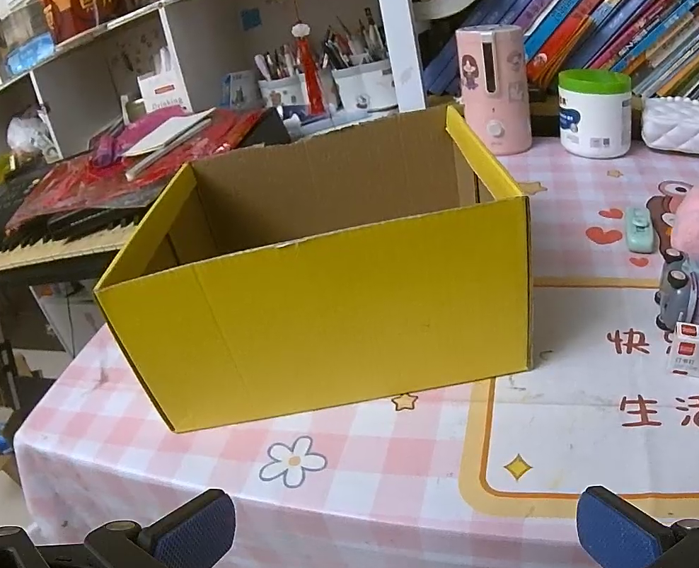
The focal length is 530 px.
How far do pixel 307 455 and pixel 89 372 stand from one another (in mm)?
241

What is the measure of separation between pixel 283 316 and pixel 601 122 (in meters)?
0.470

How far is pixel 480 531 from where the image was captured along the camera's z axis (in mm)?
227

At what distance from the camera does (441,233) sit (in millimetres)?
257

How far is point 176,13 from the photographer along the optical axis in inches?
32.33

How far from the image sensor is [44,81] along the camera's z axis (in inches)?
37.90

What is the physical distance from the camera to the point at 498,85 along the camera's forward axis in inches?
22.74

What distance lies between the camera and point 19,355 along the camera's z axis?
127.4 cm

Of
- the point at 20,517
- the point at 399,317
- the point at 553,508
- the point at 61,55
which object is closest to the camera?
the point at 553,508

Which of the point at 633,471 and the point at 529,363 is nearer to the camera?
the point at 633,471

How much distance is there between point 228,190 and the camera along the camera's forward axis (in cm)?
45.9

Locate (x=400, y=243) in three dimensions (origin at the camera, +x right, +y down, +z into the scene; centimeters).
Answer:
(2.5, -2.0, 25.9)

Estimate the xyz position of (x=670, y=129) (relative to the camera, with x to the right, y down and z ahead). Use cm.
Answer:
(38.1, -20.5, 54.3)

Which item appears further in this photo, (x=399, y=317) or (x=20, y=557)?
(x=399, y=317)

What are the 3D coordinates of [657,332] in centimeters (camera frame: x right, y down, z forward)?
(20.6, 2.7, 31.2)

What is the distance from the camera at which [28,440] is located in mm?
360

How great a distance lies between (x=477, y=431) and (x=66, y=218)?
0.639m

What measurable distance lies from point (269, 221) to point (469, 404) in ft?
0.856

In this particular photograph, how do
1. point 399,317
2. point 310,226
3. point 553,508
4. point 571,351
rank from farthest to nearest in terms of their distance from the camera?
point 310,226, point 571,351, point 399,317, point 553,508

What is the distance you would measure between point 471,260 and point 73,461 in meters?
0.307

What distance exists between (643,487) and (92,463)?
349mm

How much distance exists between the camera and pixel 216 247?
48.3cm

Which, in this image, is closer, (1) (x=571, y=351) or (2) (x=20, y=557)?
(2) (x=20, y=557)
